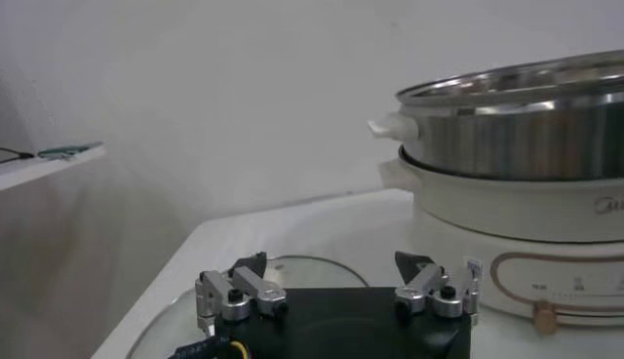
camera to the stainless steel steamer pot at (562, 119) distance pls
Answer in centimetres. 22.7
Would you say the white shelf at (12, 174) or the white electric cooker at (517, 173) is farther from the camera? white shelf
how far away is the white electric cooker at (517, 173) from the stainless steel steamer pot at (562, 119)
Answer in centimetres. 4.9
